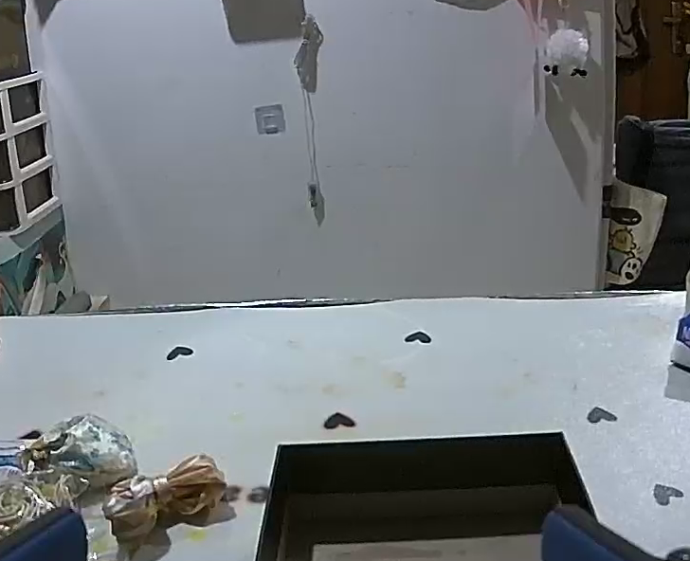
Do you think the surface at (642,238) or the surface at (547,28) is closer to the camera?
surface at (547,28)
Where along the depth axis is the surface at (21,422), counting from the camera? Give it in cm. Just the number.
63
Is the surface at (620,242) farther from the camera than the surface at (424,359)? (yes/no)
Yes
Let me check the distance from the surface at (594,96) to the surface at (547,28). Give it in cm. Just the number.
17
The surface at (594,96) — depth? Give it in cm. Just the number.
130
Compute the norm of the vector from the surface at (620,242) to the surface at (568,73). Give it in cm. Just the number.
41
